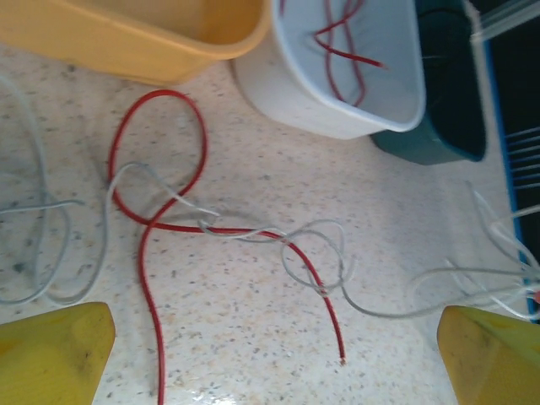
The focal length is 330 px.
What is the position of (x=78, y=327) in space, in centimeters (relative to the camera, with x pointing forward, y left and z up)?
(7.9, 4.6, -3.0)

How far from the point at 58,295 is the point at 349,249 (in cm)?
21.9

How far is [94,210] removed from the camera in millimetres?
168

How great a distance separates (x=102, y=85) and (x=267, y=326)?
18.0 cm

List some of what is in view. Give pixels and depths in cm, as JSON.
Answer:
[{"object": "bench", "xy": [405, 254], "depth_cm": 34.7}]

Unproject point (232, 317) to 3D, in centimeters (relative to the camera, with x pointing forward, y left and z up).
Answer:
(20.7, 2.4, -7.3)

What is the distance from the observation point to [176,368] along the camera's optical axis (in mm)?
180

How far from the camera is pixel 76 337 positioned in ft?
0.258

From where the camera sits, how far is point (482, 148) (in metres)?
0.368

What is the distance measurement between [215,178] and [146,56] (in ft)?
0.283

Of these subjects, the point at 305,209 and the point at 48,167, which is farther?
the point at 305,209

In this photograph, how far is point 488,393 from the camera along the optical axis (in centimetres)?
7.3

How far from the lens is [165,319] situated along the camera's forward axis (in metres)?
0.181

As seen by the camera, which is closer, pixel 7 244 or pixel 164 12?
pixel 7 244

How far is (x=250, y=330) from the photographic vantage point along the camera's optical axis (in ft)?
0.700

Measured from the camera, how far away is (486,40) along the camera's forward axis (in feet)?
2.357

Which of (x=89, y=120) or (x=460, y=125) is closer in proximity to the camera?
(x=89, y=120)

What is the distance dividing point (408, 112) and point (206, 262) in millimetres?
202
